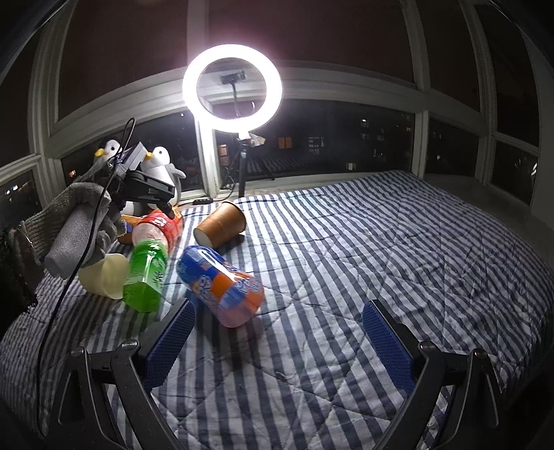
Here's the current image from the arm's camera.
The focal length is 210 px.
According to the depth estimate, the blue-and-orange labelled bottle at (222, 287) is 21 cm from the camera.
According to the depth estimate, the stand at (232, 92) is 51 cm from the camera.
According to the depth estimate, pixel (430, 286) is 26 cm from the camera.
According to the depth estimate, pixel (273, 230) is 44 cm from the camera.
